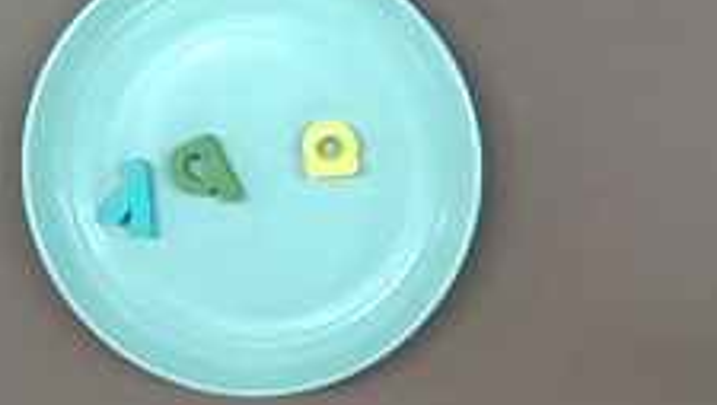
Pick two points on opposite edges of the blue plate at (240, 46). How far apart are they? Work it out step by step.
True size ≈ 19.8 cm
Edge pixels: (23, 167), (479, 167)
Apparent size = 479 - 23 = 456 px
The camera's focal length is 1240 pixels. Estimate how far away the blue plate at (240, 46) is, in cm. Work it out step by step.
Depth = focal length × true size / apparent size = 1240 × 19.8 / 456 = 53.8 cm
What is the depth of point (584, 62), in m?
0.552
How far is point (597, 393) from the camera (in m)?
0.573
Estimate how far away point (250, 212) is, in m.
0.556
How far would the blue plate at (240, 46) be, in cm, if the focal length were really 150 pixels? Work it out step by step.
Depth = focal length × true size / apparent size = 150 × 19.8 / 456 = 6.5 cm
